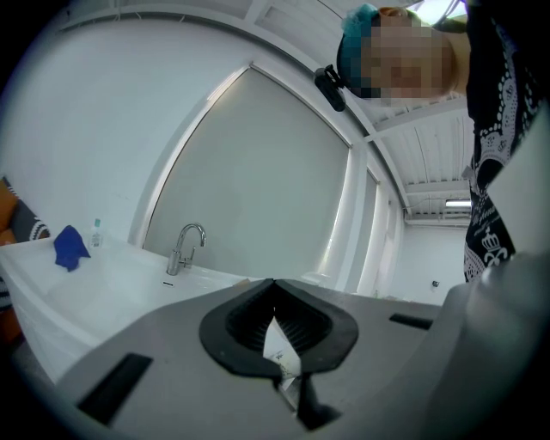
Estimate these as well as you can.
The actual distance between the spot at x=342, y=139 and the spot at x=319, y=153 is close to sixty-eight centimetres.
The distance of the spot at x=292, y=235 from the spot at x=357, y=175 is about one hundred eighteen centimetres.
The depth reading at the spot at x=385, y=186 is two hundred seven centimetres.
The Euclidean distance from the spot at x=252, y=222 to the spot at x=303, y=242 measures fifty-four centimetres.
